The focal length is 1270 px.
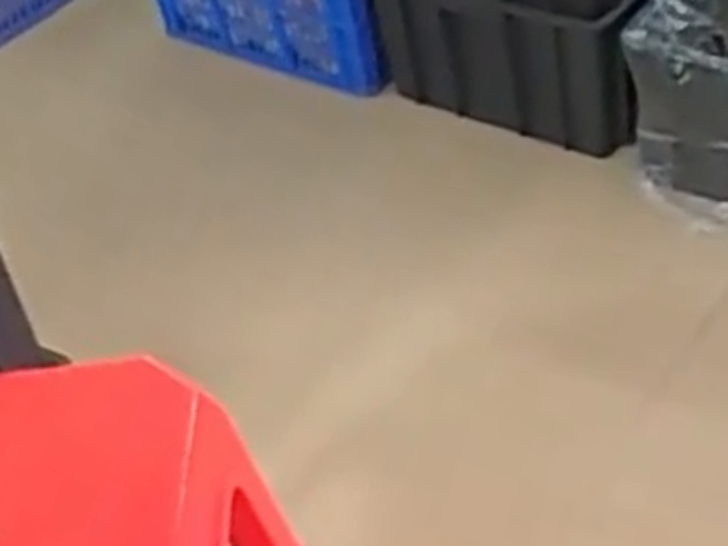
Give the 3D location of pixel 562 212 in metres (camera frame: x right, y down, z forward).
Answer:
(0.244, -0.074, 1.541)

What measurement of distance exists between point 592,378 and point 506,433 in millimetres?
124

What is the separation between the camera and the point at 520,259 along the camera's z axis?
1.509m

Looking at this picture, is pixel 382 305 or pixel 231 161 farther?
pixel 231 161

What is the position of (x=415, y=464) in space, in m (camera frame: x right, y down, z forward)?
(0.062, 0.227, 1.519)

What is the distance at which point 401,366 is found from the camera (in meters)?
1.562

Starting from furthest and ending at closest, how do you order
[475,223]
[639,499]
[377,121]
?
[377,121] → [475,223] → [639,499]

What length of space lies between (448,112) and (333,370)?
367 millimetres

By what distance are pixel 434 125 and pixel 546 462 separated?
50.2cm

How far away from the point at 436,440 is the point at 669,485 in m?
0.293

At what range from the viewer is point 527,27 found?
1.452m

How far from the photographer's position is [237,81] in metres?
1.848

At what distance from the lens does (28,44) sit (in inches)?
76.89

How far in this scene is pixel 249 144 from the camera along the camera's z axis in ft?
5.928

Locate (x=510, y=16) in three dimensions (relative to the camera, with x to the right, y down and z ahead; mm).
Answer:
(170, -300, 1462)

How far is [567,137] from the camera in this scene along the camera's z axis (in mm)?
1557

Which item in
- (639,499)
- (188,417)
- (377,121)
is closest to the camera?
(188,417)

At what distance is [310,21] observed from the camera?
1708mm

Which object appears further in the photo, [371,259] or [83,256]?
[83,256]

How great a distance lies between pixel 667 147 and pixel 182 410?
80.3 cm

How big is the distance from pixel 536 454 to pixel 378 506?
22.1 centimetres

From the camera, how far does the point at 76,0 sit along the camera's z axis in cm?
200.3

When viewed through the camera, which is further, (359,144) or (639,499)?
(359,144)
